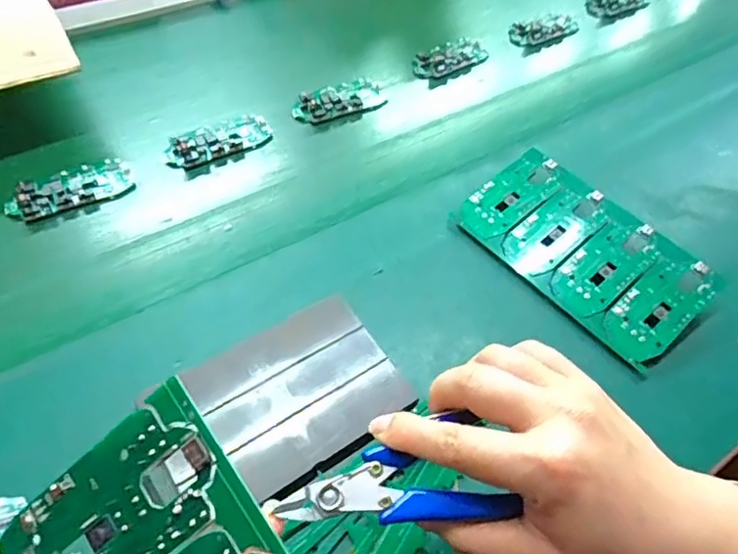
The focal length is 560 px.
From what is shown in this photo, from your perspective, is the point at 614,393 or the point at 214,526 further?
the point at 614,393

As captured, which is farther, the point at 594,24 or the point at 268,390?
the point at 594,24

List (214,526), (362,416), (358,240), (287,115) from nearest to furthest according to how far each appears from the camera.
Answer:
(214,526) < (362,416) < (358,240) < (287,115)

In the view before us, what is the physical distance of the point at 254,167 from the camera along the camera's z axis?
20.17 inches

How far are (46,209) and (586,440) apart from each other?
0.437 metres

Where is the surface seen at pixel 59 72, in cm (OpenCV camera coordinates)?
(-26.2, -17.3, 48.0)

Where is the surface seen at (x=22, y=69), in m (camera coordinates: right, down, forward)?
(-0.289, -0.173, 0.473)

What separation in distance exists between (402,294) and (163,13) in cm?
51.7

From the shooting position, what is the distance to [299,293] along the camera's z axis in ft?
1.364

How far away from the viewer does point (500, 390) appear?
9.17 inches

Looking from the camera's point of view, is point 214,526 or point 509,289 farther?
point 509,289

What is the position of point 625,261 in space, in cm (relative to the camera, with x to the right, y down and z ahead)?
(20.1, -1.2, 43.5)

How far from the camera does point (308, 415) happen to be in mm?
353

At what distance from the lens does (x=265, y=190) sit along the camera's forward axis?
0.496 m

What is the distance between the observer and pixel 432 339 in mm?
404

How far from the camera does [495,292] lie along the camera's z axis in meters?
0.427

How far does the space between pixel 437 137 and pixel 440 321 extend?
0.673 ft

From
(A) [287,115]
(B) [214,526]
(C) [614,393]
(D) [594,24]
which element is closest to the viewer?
(B) [214,526]

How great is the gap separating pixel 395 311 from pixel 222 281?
0.131m

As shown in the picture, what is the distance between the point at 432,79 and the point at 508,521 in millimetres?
485

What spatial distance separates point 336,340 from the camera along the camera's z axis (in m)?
0.383

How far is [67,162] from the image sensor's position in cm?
49.4

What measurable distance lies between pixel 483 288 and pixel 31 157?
40.5 centimetres
